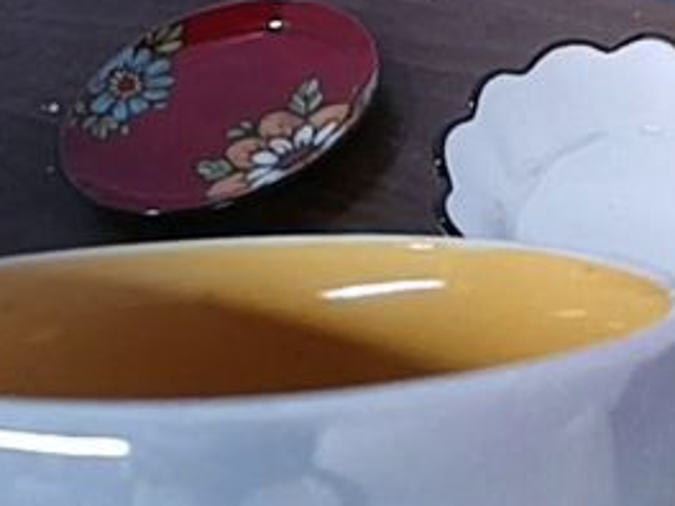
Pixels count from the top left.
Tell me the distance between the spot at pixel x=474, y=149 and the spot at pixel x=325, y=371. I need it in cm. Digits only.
21.2

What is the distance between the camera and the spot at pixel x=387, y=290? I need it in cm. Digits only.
10.4

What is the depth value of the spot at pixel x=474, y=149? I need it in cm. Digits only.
30.5

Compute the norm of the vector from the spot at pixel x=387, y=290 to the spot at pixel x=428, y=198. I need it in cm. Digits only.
24.6

